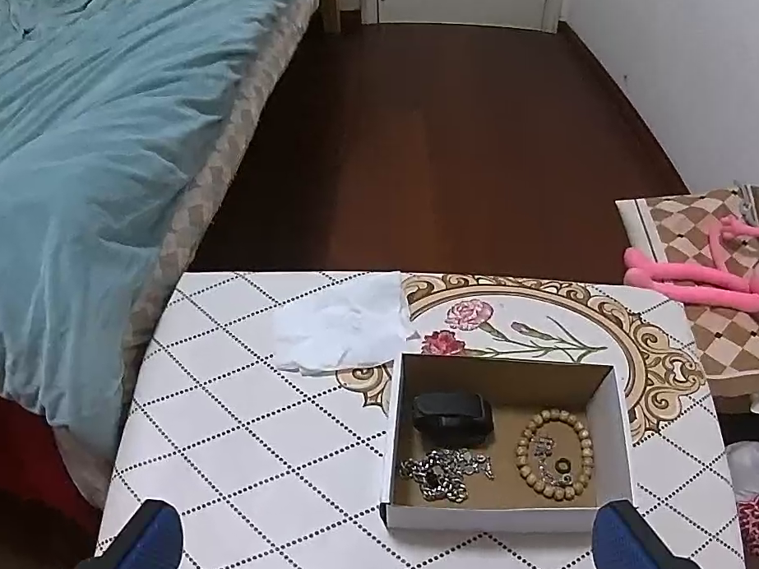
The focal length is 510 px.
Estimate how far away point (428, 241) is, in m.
1.180
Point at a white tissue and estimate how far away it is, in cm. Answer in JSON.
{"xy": [350, 323], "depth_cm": 47.8}
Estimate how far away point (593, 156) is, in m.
1.389
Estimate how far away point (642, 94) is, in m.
1.368
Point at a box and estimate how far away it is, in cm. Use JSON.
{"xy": [520, 386], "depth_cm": 40.7}
